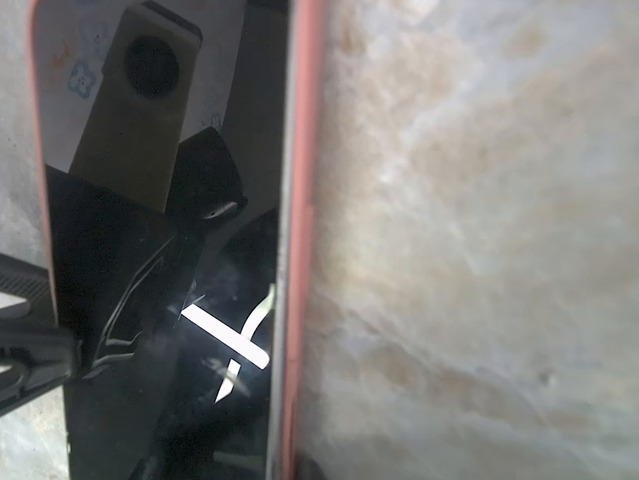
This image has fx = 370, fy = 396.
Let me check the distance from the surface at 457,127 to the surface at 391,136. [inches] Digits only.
0.4
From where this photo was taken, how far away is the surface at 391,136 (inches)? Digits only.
3.0
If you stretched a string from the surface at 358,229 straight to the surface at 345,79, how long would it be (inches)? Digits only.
1.1
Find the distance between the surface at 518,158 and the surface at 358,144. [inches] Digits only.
1.0
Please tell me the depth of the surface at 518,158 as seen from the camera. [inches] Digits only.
2.8
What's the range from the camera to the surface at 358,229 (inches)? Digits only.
3.2
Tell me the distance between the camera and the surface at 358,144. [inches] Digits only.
3.0
